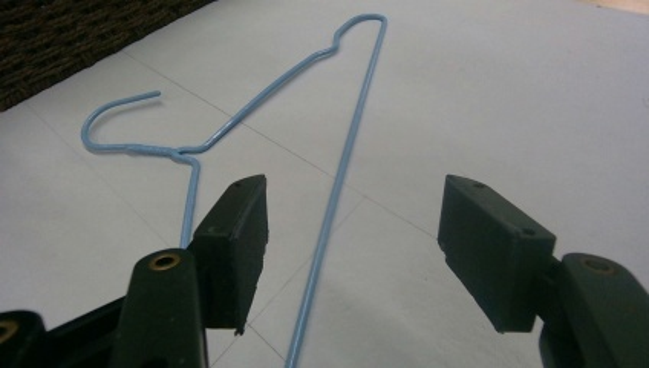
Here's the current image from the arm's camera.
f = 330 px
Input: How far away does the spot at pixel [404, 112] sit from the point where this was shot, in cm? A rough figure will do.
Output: 24
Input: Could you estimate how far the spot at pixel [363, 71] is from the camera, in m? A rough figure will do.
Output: 0.27
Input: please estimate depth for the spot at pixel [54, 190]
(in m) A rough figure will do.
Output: 0.22
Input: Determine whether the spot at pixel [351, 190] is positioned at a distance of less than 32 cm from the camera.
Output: Yes
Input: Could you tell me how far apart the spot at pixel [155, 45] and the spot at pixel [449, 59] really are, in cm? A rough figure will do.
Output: 27
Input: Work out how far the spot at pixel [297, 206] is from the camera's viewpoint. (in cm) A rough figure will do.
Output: 19
